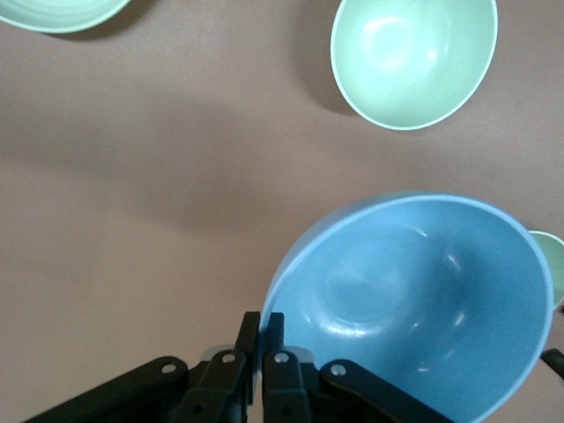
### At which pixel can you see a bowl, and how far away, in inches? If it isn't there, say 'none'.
(413, 300), 8 inches

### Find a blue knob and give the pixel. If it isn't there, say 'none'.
none

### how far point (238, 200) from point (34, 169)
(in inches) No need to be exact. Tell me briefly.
Straight-line distance, point (238, 200) to point (34, 169): 8 inches.

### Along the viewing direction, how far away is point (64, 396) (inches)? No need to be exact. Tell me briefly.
The camera is separated from point (64, 396) by 18 inches.

